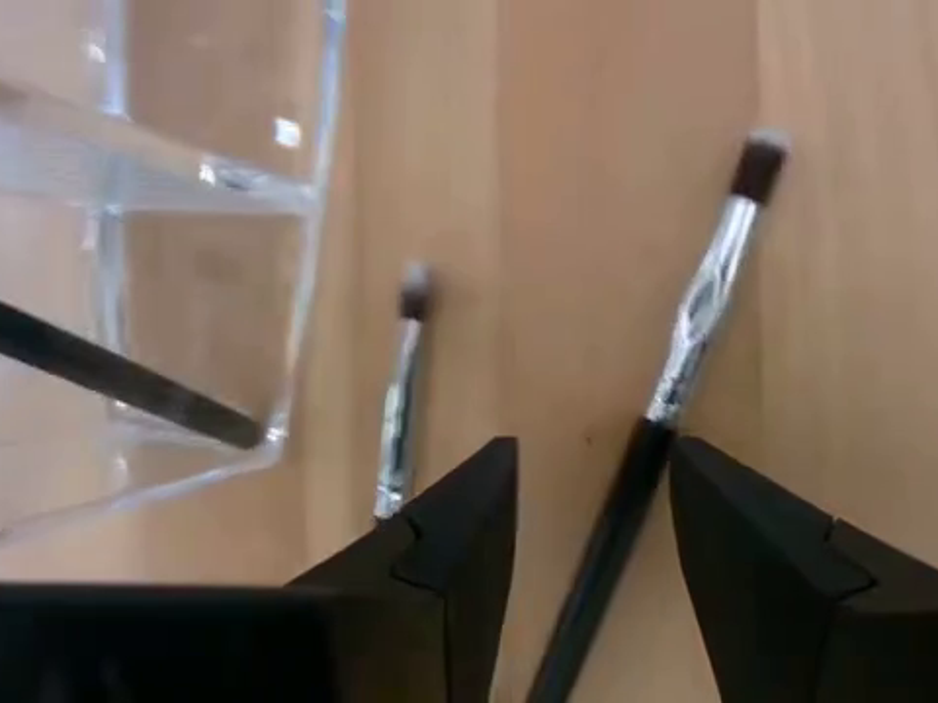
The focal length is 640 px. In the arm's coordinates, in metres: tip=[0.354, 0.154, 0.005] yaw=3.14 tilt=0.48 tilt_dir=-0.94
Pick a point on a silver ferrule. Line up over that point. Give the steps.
Silver ferrule: at (704, 303)
Going straight down, the gripper lands at: (605, 463)
Offset right in the picture ≈ 0.018 m
Offset up in the picture ≈ 0.028 m
Picture right, in the arm's axes = (cos(yaw), sin(yaw)) = (cos(3.14), sin(3.14)) = (-1.000, 0.002)
Picture up, in the arm's axes = (-sin(yaw), cos(yaw)) = (-0.002, -1.000)
Move = offset right · picture right + offset up · picture up = 0.018 · (-1.000, 0.002) + 0.028 · (-0.002, -1.000) = (-0.018, -0.028) m
Goal = tip + move = (0.354, 0.154) + (-0.018, -0.028) = (0.336, 0.126) m
Distance to move = √((-0.018)² + (-0.028)²) = 0.033 m
Lined up already (within 0.02 m)? 0.033 ≥ 0.02, so no
